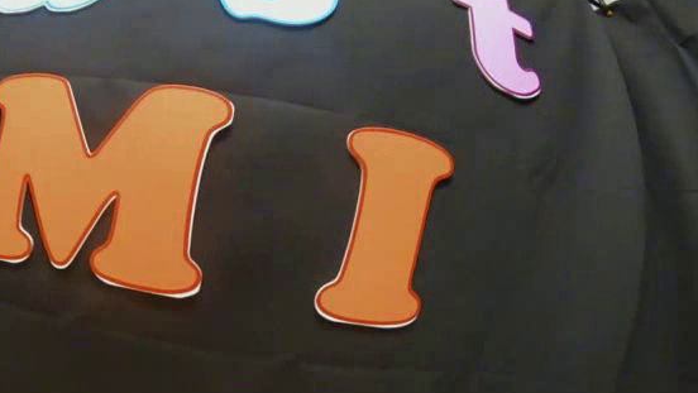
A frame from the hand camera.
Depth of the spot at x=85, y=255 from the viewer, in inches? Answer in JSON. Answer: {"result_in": 18.2}
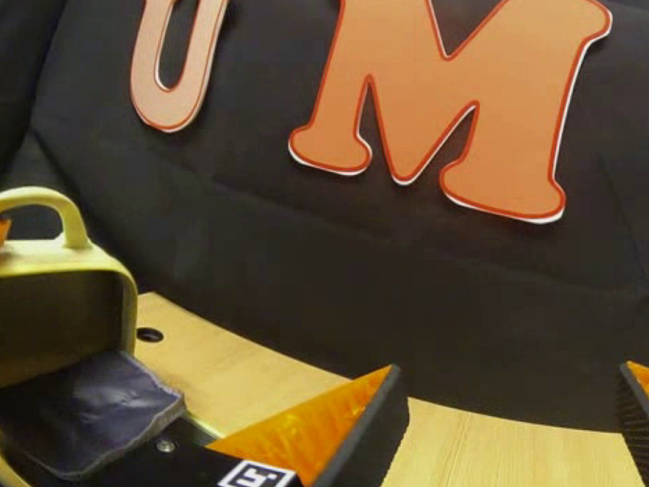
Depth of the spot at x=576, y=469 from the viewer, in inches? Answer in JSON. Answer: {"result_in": 19.8}
